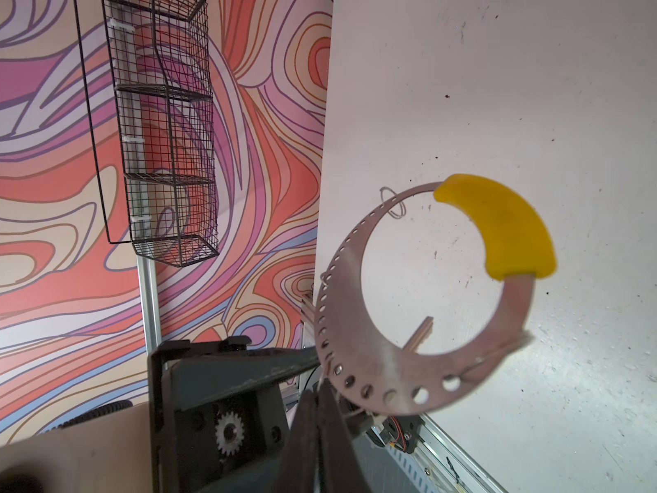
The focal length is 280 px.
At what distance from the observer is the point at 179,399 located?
119 millimetres

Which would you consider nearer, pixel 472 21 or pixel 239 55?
pixel 472 21

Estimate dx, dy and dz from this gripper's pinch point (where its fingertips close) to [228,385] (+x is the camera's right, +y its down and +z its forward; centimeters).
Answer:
(-3.7, 0.6, 2.3)

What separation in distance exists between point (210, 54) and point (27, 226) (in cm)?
42.3

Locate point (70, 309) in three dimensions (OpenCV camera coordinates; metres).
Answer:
(-0.483, 0.109, 0.487)

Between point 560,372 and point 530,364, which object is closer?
point 560,372

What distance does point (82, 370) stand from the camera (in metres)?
0.522

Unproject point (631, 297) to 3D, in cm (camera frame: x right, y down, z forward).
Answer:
(25.9, 4.1, 25.2)

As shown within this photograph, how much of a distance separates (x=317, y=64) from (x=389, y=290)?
498 millimetres

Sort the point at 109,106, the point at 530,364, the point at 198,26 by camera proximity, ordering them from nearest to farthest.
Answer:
the point at 530,364, the point at 109,106, the point at 198,26

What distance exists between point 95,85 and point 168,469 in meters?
0.544

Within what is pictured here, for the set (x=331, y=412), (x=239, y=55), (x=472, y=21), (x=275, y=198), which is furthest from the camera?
(x=275, y=198)

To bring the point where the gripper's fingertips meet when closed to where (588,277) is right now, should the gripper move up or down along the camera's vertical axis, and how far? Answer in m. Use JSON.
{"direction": "up", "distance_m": 0.023}

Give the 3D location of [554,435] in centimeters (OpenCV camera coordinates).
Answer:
(23.8, 18.7, 30.5)

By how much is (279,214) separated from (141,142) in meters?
0.309

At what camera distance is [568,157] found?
0.277 meters

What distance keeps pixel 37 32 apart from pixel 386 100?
0.537 meters

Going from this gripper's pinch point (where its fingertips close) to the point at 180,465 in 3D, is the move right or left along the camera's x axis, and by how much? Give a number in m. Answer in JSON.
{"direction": "left", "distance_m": 0.056}

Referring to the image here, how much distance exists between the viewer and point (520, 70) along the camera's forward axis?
1.000 feet

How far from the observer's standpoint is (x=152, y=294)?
0.536m

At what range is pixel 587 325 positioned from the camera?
0.276 metres

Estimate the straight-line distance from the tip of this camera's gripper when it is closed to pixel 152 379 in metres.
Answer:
0.096

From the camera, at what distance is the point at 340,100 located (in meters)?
0.566

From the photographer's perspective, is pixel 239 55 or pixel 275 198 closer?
pixel 239 55

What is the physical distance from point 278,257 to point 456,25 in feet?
1.753

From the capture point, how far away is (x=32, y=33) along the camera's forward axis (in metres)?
0.380

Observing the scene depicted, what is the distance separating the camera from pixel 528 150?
304 mm
